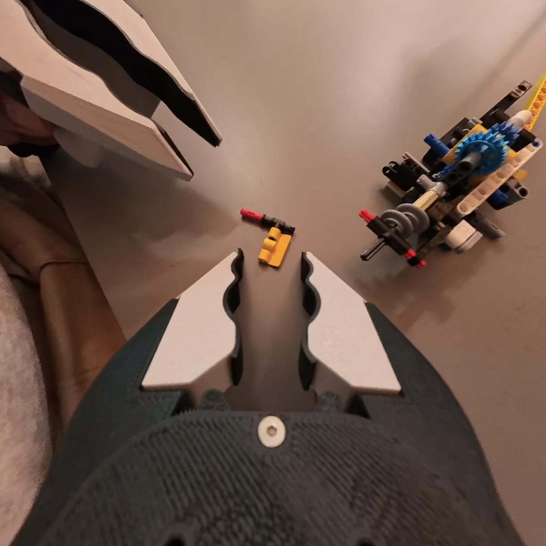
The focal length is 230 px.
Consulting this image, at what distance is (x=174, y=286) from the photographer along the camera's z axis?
15.2 cm

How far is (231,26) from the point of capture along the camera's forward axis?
0.709ft

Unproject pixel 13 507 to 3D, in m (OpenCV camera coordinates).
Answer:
(-0.122, 0.111, 0.108)

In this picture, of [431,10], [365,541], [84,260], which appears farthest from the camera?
[431,10]

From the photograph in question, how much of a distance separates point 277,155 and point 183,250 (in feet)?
0.339

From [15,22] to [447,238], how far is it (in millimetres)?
204

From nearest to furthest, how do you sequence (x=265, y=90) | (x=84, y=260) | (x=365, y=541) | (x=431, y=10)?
(x=365, y=541) → (x=84, y=260) → (x=265, y=90) → (x=431, y=10)

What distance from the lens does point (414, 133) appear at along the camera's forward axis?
0.607ft

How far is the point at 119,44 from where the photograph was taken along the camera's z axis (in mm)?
111

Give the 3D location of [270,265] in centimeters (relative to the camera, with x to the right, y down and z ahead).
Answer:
(-0.2, -0.5, 15.3)

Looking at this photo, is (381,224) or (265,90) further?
(265,90)

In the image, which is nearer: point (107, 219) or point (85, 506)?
point (85, 506)

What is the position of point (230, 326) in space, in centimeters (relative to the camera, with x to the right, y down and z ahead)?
(-1.5, 1.9, 8.0)

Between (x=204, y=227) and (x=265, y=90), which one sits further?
(x=265, y=90)

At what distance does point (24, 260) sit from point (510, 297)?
0.321m

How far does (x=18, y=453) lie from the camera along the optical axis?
4.46 inches

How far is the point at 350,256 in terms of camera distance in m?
0.158

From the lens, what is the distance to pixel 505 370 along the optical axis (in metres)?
0.138

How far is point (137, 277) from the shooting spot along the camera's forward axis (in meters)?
0.153

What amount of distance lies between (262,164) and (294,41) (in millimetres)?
137

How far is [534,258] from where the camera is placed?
0.157m

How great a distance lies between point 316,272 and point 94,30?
15.7 centimetres

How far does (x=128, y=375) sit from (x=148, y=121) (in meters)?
0.106
